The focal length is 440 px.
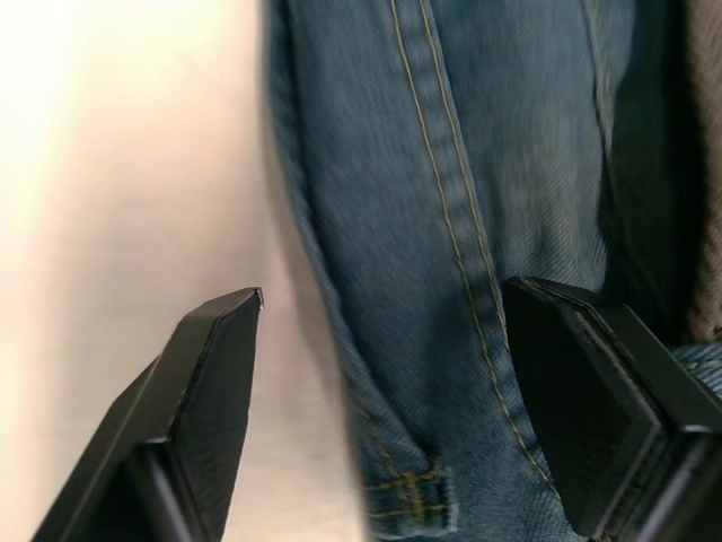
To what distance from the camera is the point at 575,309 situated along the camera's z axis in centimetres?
7.2

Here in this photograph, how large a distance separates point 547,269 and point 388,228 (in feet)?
0.134

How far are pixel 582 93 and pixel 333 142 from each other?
6.7cm

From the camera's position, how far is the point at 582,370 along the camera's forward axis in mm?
66

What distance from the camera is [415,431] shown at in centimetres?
10.6

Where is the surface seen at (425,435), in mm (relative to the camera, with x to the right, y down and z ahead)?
(16, 41, 106)

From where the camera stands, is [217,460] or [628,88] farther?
[628,88]

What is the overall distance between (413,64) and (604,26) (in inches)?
2.18

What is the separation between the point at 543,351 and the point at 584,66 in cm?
8.2

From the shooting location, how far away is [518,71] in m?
0.112

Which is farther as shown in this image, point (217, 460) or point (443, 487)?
point (443, 487)

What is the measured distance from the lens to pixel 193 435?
6.1 centimetres

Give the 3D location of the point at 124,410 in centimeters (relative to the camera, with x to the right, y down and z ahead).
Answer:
(-3.3, 2.0, 6.2)

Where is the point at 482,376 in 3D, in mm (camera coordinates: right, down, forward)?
(29, 26, 105)

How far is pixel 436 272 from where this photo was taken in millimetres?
109

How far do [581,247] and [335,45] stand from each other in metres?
0.080

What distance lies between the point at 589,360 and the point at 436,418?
50 millimetres

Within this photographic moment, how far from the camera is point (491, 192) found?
0.359ft

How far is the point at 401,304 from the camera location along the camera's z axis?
0.355 ft

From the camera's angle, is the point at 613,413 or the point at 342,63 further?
the point at 342,63

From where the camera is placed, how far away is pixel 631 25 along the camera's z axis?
0.121 meters
